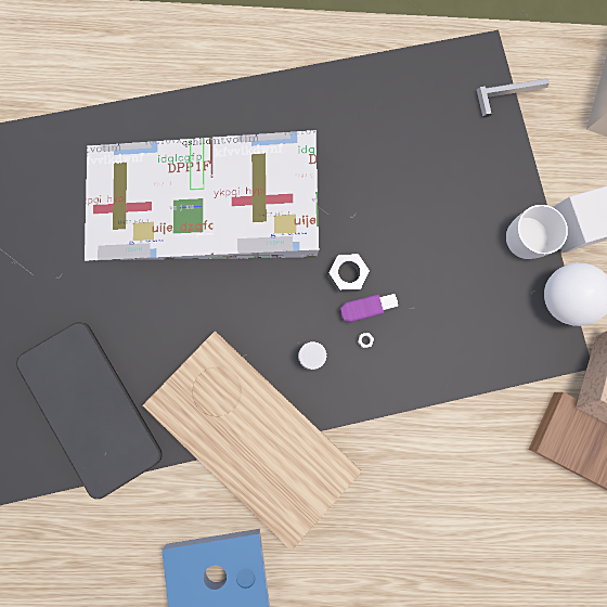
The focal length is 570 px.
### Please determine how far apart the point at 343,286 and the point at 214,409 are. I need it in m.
0.159m

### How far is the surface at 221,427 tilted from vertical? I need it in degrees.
90°

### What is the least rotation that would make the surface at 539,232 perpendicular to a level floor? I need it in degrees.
89°

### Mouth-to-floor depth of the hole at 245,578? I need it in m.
0.004m

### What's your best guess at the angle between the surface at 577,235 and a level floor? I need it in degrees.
89°

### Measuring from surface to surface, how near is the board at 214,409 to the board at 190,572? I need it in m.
0.008m

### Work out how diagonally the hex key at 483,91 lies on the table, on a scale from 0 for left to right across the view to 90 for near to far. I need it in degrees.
11°

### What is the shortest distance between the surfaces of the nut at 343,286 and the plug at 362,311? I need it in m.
0.008m

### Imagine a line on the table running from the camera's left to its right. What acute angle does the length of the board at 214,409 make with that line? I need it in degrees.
43°

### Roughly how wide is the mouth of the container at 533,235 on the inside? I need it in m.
0.043m

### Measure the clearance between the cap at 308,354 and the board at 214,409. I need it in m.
0.031m

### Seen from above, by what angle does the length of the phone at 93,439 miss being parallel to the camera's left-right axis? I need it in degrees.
58°

